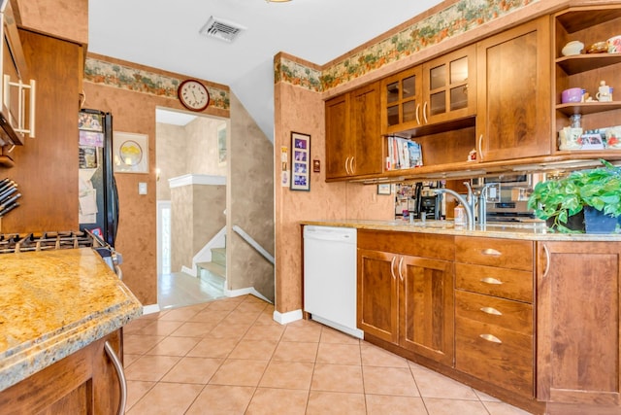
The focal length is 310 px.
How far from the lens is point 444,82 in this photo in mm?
2230

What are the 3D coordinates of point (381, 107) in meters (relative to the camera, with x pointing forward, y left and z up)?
(2.65, -0.60, 0.84)

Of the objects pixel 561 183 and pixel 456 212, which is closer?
pixel 561 183

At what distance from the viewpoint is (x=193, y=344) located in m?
2.41

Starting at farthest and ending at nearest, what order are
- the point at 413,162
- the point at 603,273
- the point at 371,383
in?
1. the point at 413,162
2. the point at 371,383
3. the point at 603,273

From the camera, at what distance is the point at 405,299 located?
2113 millimetres

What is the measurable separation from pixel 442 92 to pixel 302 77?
1356 millimetres

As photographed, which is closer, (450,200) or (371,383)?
(371,383)

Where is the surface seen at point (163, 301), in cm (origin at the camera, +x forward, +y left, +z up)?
(353, 165, -105)

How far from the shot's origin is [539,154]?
1796mm

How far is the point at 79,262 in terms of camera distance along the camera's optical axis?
0.98m

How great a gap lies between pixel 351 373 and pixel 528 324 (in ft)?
3.40

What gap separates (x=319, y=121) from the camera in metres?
3.16

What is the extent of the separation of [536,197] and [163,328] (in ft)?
9.60

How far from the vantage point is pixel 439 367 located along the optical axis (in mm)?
1979

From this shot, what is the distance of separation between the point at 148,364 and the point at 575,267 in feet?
8.35

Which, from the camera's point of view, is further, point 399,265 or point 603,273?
point 399,265

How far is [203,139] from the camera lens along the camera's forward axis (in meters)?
5.45

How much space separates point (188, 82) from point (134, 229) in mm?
1664

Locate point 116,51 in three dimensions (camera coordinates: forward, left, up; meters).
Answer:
(2.89, 1.78, 1.43)

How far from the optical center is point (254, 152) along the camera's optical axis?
3.89 meters

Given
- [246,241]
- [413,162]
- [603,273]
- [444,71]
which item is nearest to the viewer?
[603,273]

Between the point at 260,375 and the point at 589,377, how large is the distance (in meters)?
1.73
